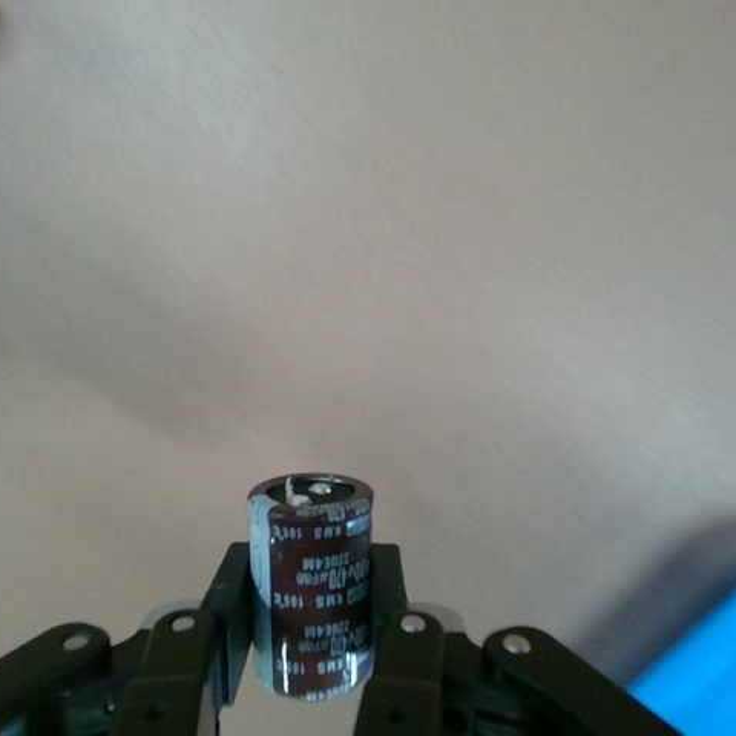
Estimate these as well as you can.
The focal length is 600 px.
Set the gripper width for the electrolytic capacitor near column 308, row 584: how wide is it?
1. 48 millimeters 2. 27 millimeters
2
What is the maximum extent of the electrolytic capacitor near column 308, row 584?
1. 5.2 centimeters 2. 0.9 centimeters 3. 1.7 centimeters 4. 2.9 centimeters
1
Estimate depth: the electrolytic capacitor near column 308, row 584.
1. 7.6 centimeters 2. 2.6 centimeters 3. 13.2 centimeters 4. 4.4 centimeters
3
